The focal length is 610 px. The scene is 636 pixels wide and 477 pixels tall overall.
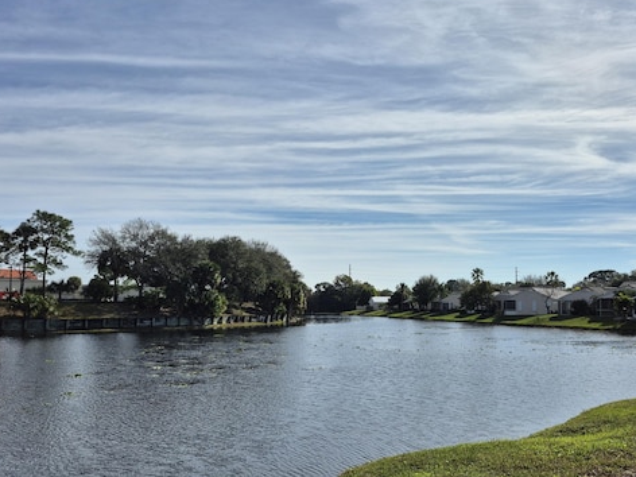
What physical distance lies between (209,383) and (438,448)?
1988cm

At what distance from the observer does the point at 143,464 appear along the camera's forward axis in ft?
60.3

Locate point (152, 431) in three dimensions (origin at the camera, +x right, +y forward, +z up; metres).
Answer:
(-6.07, 22.64, -7.17)

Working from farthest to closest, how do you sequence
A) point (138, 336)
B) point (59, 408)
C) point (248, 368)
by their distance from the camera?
1. point (138, 336)
2. point (248, 368)
3. point (59, 408)

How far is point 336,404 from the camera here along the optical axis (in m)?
27.3

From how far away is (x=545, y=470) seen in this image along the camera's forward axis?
11.7m

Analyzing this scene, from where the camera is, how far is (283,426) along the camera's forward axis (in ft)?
75.5

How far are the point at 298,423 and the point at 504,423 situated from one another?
790cm

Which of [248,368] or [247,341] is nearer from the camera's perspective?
[248,368]

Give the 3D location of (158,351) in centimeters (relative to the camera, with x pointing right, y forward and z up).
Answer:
(-1408, 5456, -1004)

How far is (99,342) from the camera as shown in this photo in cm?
6255

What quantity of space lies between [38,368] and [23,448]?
22.7m

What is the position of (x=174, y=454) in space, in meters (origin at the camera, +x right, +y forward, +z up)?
(-4.54, 19.39, -6.89)

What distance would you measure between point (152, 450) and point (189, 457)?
1629 mm

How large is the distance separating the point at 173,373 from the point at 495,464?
95.4 ft

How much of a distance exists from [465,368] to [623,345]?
24991mm

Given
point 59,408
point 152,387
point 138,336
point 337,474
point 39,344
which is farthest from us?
point 138,336

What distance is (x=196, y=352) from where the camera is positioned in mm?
53469

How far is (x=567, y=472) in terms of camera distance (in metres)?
11.1

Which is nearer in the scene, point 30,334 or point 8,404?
point 8,404

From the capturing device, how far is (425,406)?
26373 mm

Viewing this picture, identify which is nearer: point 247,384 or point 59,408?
point 59,408

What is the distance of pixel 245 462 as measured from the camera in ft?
59.6
